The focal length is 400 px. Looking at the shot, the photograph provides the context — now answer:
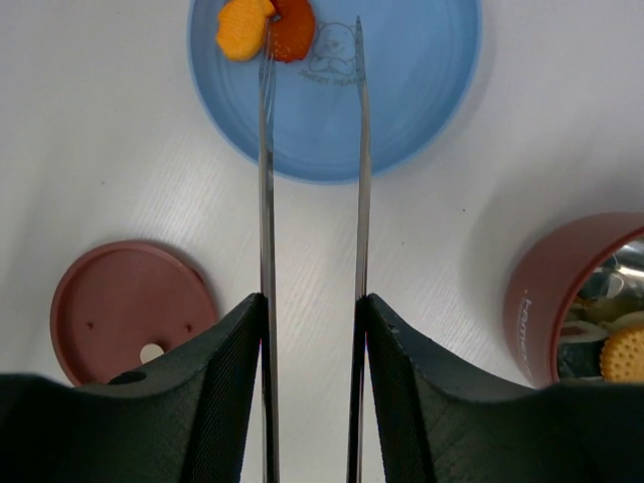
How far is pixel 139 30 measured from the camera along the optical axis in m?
0.30

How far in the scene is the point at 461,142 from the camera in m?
0.29

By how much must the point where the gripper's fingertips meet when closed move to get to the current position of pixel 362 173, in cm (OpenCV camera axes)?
(3.3, -7.2, 13.7)

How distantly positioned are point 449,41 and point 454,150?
7.5cm

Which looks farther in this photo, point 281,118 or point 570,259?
point 281,118

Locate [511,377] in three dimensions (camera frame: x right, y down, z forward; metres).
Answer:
(0.146, 0.103, 0.302)

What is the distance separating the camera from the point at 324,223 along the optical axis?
303 mm

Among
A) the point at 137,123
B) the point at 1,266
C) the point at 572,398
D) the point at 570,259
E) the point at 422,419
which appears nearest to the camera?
the point at 572,398

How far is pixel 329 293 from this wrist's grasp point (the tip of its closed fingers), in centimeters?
16.0

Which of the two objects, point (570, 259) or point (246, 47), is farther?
point (246, 47)

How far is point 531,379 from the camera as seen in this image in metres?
0.24

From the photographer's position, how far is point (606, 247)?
0.652 feet

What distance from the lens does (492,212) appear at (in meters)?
0.29

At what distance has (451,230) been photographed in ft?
0.97

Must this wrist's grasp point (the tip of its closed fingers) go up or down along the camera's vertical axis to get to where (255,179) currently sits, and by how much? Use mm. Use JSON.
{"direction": "up", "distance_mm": 70}

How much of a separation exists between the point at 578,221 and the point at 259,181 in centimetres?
22.0

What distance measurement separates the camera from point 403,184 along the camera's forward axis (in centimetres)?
29.4

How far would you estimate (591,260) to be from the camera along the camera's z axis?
19.9 cm

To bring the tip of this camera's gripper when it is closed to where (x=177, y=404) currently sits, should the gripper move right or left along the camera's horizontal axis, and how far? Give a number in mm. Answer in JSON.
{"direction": "left", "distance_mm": 17}

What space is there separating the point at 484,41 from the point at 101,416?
319 mm

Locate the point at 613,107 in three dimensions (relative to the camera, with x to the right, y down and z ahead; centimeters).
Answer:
(20.6, -9.7, 27.5)

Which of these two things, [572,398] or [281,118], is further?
[281,118]

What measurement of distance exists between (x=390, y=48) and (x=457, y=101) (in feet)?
0.21

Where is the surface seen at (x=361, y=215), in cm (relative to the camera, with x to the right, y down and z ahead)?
(3.0, -2.2, 30.0)

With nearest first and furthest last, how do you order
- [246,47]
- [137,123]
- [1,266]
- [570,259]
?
[570,259], [246,47], [137,123], [1,266]

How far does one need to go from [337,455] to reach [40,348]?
26.9 cm

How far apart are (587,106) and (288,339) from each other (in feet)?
0.92
